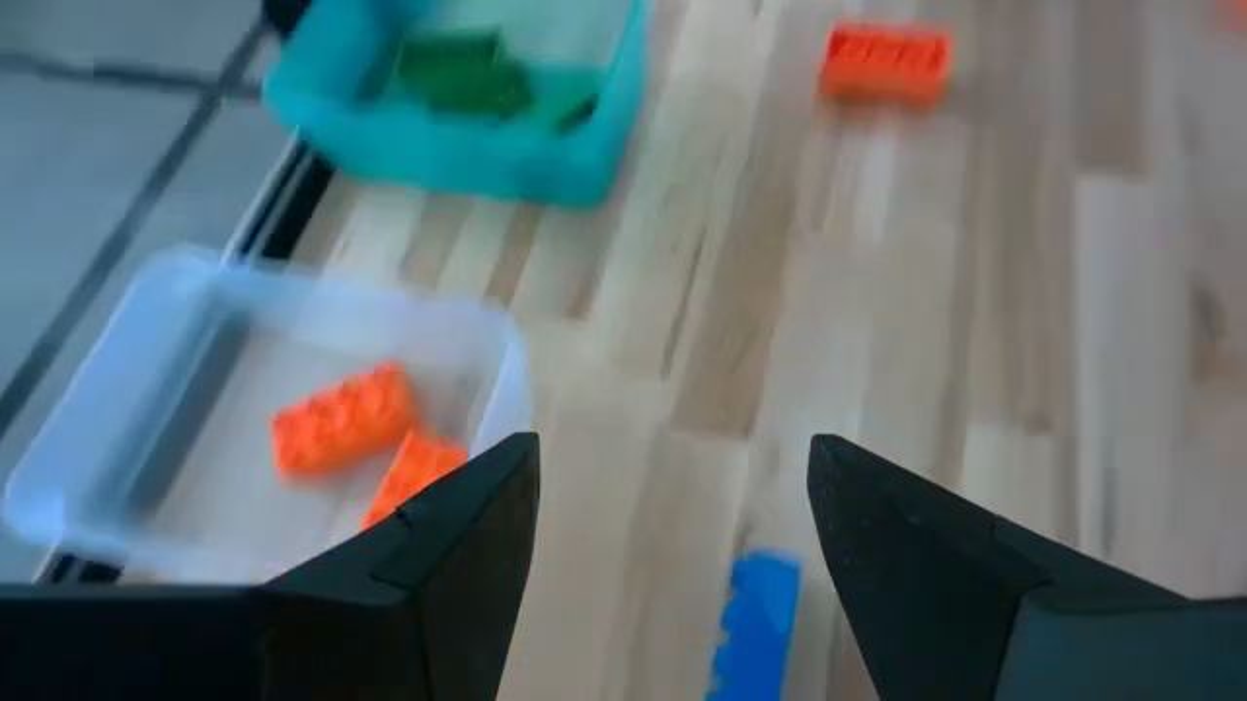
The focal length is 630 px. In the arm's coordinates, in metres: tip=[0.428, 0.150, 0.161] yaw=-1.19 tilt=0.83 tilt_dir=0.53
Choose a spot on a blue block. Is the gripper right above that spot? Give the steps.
Blue block: at (760, 612)
Going straight down, the gripper lands at: (719, 588)
Gap right in the picture ≈ 0.016 m
Gap up in the picture ≈ -0.012 m
Picture right, in the arm's axes = (cos(yaw), sin(yaw)) = (cos(-1.19), sin(-1.19)) = (0.372, -0.928)
Picture up, in the arm's axes = (-sin(yaw), cos(yaw)) = (0.928, 0.372)
Move = gap right × picture right + gap up × picture up = 0.016 × (0.372, -0.928) + (-0.012) × (0.928, 0.372) = (-0.005, -0.019) m
Target = tip + move = (0.428, 0.150) + (-0.005, -0.019) = (0.423, 0.131) m
Length of the move = √((-0.005)² + (-0.019)²) = 0.01965 m
Lined up (within 0.02 m)? 0.01965 < 0.02, so yes
